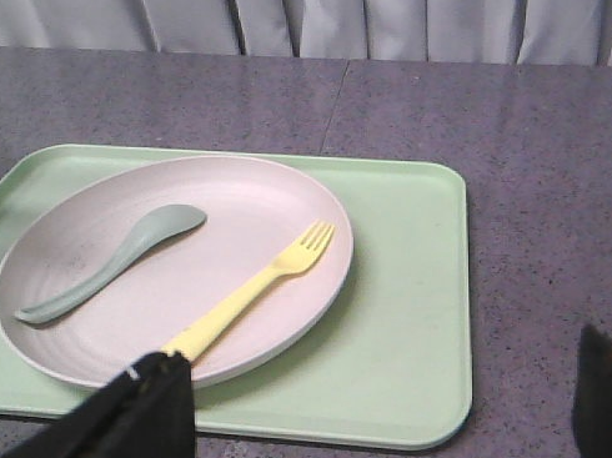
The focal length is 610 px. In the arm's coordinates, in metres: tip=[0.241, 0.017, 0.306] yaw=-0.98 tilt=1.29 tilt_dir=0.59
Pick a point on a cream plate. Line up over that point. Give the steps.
Cream plate: at (259, 202)
Where the gripper would land: below the picture
Offset right in the picture ≈ -0.095 m
Offset up in the picture ≈ 0.320 m
Picture right, in the arm's axes = (cos(yaw), sin(yaw)) = (cos(-0.98), sin(-0.98)) = (0.557, -0.830)
Picture up, in the arm's axes = (-sin(yaw), cos(yaw)) = (0.830, 0.557)
Move = offset right × picture right + offset up × picture up = -0.095 × (0.557, -0.830) + 0.320 × (0.830, 0.557) = (0.213, 0.257) m
Goal = tip + move = (0.241, 0.017) + (0.213, 0.257) = (0.454, 0.274) m
Distance to move = √(0.213² + 0.257²) = 0.334 m
Lined up already (within 0.02 m)? 0.334 ≥ 0.02, so no
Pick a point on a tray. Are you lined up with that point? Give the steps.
Tray: at (377, 377)
Where the gripper would land: below the picture
Offset right in the picture ≈ -0.007 m
Offset up in the picture ≈ 0.159 m
Picture right, in the arm's axes = (cos(yaw), sin(yaw)) = (cos(-0.98), sin(-0.98)) = (0.557, -0.830)
Picture up, in the arm's axes = (-sin(yaw), cos(yaw)) = (0.830, 0.557)
Move = offset right × picture right + offset up × picture up = -0.007 × (0.557, -0.830) + 0.159 × (0.830, 0.557) = (0.128, 0.094) m
Goal = tip + move = (0.241, 0.017) + (0.128, 0.094) = (0.369, 0.111) m
Distance to move = √(0.128² + 0.094²) = 0.159 m
Lined up (within 0.02 m)? 0.159 ≥ 0.02, so no
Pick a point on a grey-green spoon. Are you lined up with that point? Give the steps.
Grey-green spoon: at (166, 221)
Where the gripper would land: below the picture
Offset right in the picture ≈ -0.156 m
Offset up in the picture ≈ 0.286 m
Picture right, in the arm's axes = (cos(yaw), sin(yaw)) = (cos(-0.98), sin(-0.98)) = (0.557, -0.830)
Picture up, in the arm's axes = (-sin(yaw), cos(yaw)) = (0.830, 0.557)
Move = offset right × picture right + offset up × picture up = -0.156 × (0.557, -0.830) + 0.286 × (0.830, 0.557) = (0.150, 0.289) m
Goal = tip + move = (0.241, 0.017) + (0.150, 0.289) = (0.391, 0.306) m
Distance to move = √(0.150² + 0.289²) = 0.326 m
Lined up (within 0.02 m)? 0.326 ≥ 0.02, so no
